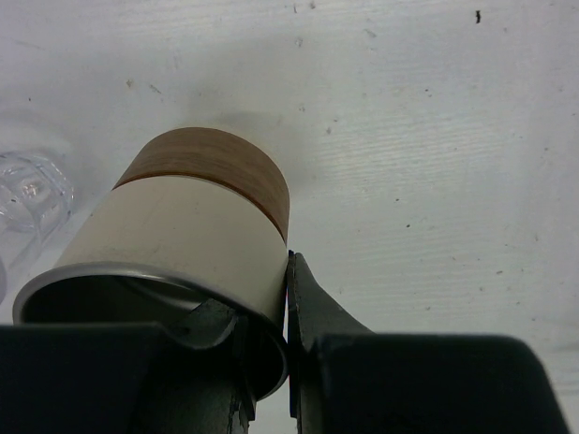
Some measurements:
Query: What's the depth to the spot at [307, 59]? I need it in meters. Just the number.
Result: 0.176
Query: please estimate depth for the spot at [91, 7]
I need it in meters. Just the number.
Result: 0.166
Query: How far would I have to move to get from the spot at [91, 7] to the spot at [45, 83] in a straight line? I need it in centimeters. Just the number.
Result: 4.5
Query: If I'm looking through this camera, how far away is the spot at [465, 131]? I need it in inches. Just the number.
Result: 7.5
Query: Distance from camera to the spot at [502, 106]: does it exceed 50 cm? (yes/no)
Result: no
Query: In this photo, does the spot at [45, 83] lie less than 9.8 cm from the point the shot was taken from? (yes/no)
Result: no
